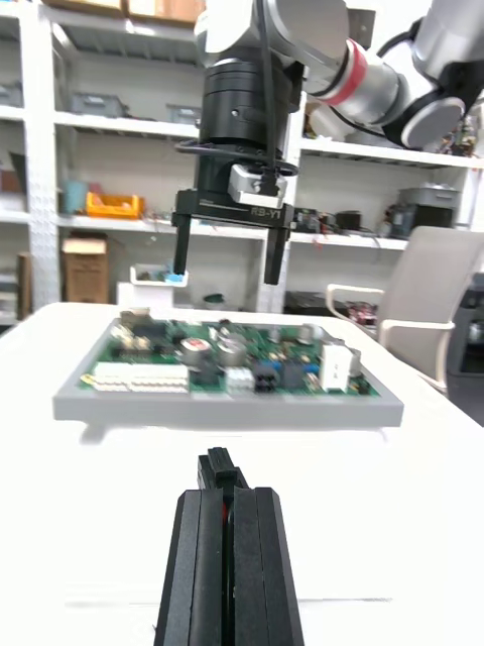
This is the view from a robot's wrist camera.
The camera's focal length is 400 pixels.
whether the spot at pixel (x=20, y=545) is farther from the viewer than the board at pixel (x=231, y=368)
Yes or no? yes
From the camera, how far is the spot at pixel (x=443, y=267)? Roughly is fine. about 1352mm
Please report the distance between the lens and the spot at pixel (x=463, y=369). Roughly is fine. about 2757mm
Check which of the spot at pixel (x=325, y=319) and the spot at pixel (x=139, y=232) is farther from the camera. the spot at pixel (x=139, y=232)
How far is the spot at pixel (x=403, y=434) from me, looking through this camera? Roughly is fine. about 486mm
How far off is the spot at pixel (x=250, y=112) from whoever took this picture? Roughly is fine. about 357mm
